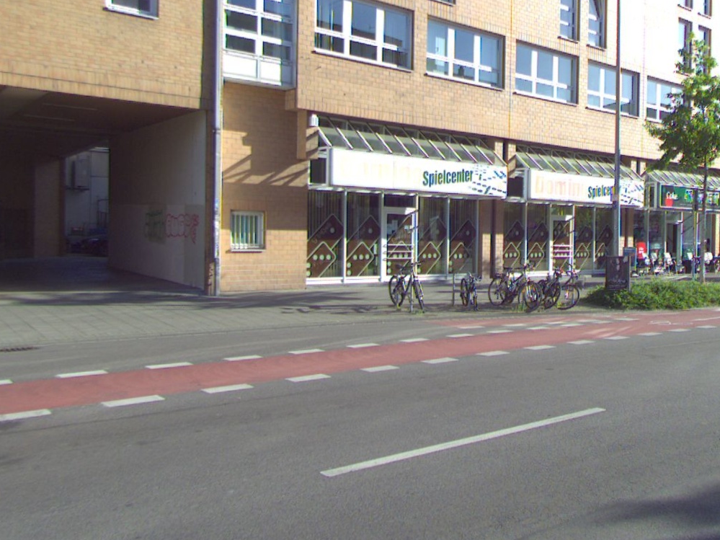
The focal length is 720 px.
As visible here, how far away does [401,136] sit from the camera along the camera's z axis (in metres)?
21.1

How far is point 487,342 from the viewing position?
35.8ft

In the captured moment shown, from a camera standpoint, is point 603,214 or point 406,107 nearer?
point 406,107

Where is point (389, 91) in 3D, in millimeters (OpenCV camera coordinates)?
(887, -4977, 20582)

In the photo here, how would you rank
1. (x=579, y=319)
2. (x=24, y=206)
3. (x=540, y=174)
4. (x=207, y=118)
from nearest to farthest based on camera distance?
(x=579, y=319) → (x=207, y=118) → (x=540, y=174) → (x=24, y=206)

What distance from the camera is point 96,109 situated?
19.0 meters

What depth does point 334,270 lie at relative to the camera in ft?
69.3

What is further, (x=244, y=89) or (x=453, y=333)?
(x=244, y=89)

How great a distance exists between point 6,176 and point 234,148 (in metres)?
15.9

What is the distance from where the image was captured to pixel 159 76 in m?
17.0

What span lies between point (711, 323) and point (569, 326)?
10.2 ft

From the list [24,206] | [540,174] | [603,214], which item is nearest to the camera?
[540,174]

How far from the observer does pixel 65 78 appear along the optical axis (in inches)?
626

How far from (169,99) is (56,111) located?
13.6ft

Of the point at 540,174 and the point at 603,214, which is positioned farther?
the point at 603,214

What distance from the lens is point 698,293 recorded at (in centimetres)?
1849

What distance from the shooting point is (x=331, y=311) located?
604 inches

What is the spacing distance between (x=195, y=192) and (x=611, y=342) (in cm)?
1140

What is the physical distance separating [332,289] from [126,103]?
6.78 m

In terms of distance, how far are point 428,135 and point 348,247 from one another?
5.76 meters

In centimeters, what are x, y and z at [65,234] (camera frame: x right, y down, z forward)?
(-1451, -174, 3748)

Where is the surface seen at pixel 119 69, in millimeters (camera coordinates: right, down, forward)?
(-5317, -4311, 16508)

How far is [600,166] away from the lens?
27.2 metres
